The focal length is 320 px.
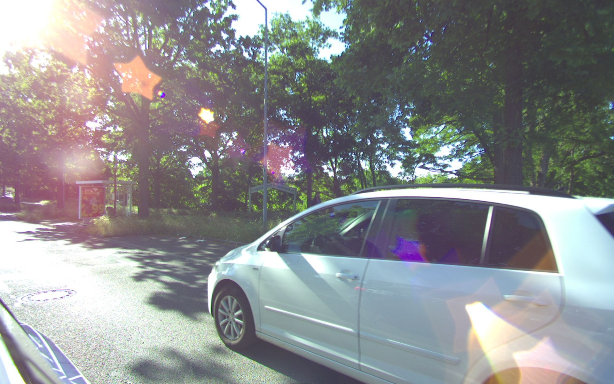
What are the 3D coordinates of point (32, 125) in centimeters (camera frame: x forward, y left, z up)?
(2298, 1944, 456)

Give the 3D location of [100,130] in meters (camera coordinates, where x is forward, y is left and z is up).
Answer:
(25.41, 16.09, 4.67)

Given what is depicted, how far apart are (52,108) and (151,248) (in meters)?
8.70

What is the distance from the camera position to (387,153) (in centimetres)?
2564

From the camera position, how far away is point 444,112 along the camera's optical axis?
8.11 metres

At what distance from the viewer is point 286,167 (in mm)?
17539

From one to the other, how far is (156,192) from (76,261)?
2618 centimetres

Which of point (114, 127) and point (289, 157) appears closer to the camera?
point (289, 157)

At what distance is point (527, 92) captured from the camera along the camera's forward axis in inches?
182

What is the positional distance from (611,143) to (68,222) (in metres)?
37.8

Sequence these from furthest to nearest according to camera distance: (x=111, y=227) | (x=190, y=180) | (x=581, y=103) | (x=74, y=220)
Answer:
1. (x=190, y=180)
2. (x=74, y=220)
3. (x=111, y=227)
4. (x=581, y=103)

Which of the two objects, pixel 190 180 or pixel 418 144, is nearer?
pixel 418 144

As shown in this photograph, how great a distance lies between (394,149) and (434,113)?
1921cm

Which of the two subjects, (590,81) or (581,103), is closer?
(590,81)

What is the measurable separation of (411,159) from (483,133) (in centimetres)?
512

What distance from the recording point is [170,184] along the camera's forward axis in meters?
33.1

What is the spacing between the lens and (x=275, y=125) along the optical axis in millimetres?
19007

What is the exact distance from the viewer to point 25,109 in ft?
78.7

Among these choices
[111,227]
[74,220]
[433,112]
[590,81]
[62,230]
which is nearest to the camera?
[590,81]

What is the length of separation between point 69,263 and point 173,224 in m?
6.06

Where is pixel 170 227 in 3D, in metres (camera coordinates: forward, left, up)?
(13.19, 5.43, -1.47)

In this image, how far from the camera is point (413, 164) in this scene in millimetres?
20754

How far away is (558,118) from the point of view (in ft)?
23.1
